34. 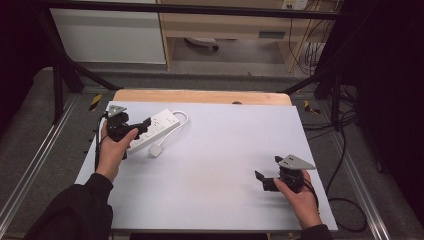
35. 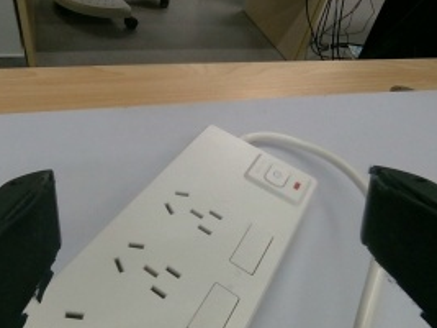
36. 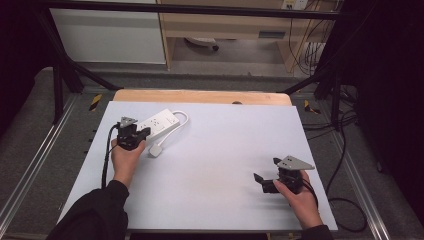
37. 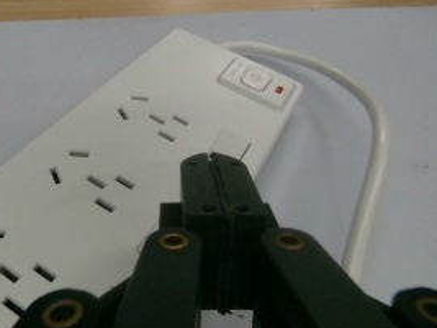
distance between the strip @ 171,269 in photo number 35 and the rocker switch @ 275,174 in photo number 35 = 9.7cm
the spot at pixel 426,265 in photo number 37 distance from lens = 17.8cm
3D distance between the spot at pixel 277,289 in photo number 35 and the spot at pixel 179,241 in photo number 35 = 6.6cm
